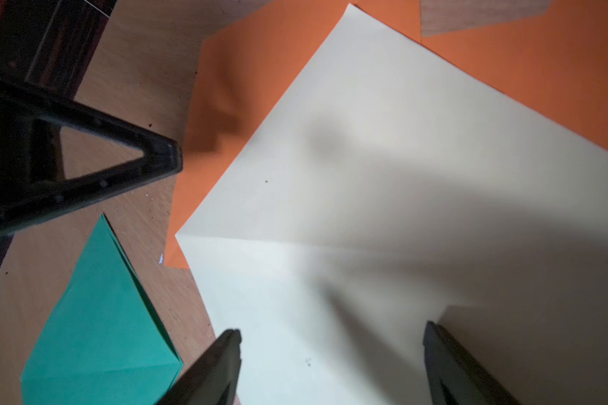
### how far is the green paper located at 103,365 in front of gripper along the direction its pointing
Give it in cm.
Approx. 5.7 cm.

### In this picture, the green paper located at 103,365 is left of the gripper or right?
Left.

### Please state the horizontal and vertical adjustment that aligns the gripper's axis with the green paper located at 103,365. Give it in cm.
Left: 18.0 cm, down: 11.0 cm.

